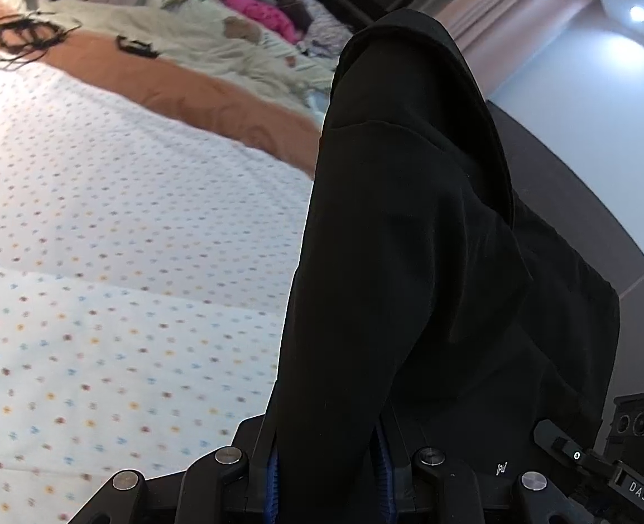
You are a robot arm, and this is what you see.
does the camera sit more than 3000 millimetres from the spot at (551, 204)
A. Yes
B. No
B
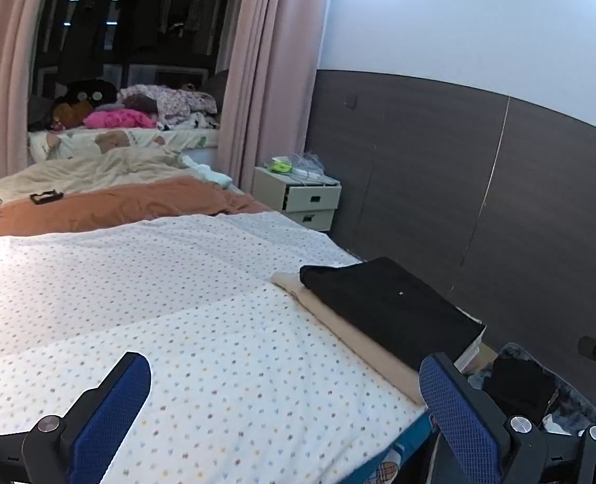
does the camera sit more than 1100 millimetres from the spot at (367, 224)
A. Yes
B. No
A
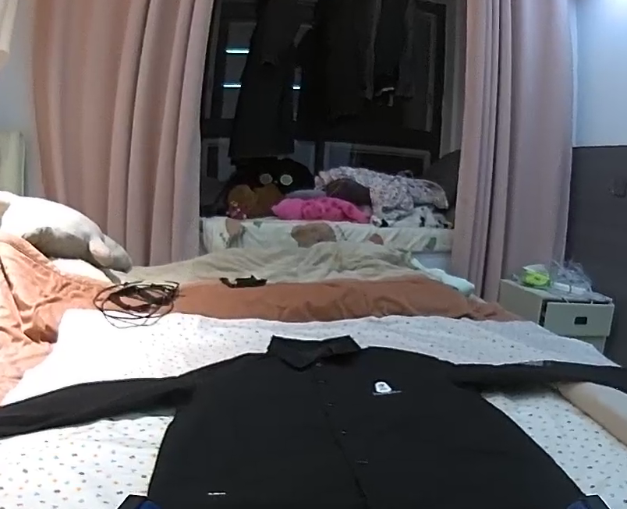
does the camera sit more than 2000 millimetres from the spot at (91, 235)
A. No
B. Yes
A
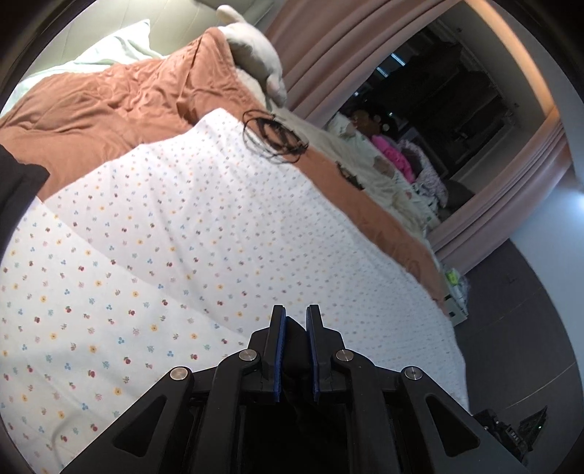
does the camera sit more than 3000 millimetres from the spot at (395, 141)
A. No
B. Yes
A
